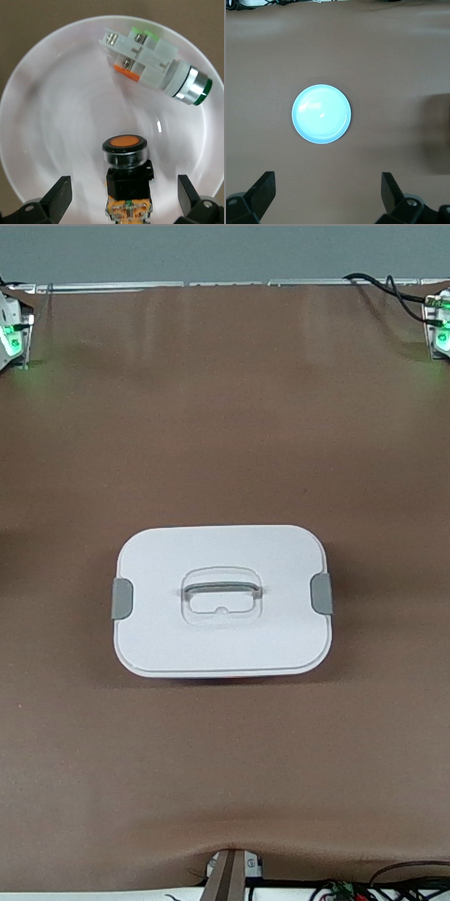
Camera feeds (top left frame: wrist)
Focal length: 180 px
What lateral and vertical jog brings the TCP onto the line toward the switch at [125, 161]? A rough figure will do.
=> 3 mm right, 29 mm up
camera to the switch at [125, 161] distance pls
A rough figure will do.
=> approx. 128 mm
